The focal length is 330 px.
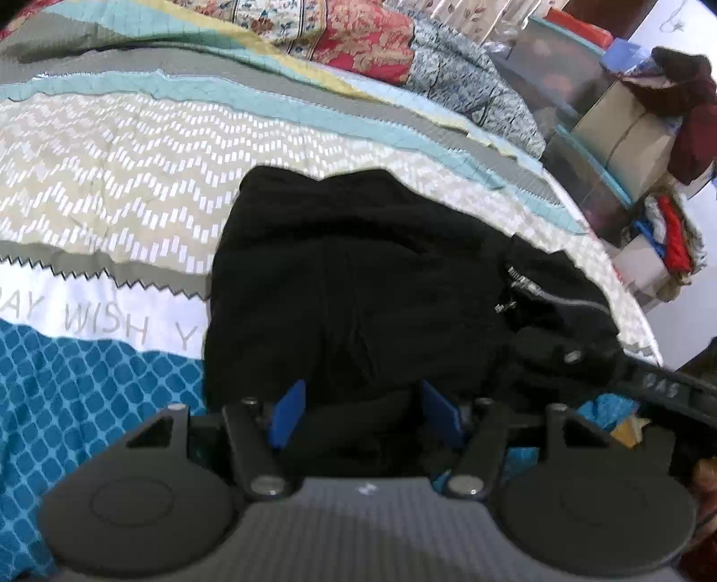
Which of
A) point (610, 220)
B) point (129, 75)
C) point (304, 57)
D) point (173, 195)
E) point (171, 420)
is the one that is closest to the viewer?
point (171, 420)

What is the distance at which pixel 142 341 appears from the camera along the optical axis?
151mm

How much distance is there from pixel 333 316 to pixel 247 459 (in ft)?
0.370

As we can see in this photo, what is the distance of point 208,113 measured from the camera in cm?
30.3

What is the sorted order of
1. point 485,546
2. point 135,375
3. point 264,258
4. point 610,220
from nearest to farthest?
1. point 485,546
2. point 135,375
3. point 264,258
4. point 610,220

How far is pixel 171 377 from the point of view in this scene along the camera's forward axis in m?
0.151

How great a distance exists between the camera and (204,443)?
0.082 m

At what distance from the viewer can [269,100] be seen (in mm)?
384

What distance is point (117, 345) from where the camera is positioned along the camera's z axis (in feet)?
0.463

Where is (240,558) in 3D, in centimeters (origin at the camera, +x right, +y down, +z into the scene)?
(-2.0, 4.0, 3.9)

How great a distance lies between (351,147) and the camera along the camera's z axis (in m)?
0.387

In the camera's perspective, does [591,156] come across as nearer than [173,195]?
No

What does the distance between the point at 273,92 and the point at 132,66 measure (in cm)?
23.8

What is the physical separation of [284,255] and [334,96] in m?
0.431

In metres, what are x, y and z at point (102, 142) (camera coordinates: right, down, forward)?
(-0.239, -0.150, 0.202)

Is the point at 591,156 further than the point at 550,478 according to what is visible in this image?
Yes

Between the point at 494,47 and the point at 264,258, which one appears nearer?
the point at 264,258

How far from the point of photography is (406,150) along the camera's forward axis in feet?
1.424

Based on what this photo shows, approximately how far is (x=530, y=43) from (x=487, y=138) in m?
0.840

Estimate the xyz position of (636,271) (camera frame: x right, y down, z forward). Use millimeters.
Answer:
(726, -99, 684)

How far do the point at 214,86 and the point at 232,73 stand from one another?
6.8cm

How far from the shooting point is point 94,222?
0.548 feet

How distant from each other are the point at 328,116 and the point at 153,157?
27.3 centimetres
